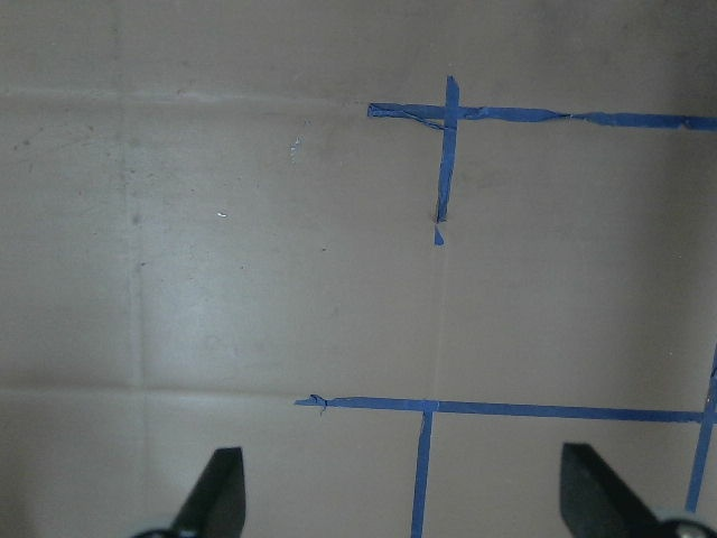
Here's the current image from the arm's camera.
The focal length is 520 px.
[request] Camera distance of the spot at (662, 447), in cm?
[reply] approximately 45.1 cm
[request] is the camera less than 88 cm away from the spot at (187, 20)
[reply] yes
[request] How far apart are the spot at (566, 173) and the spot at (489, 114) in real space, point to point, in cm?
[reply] approximately 7.6 cm
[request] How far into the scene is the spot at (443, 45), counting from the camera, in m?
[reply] approximately 0.388 m
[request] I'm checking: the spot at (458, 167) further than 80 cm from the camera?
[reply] no
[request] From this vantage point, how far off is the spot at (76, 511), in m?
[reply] approximately 0.471 m
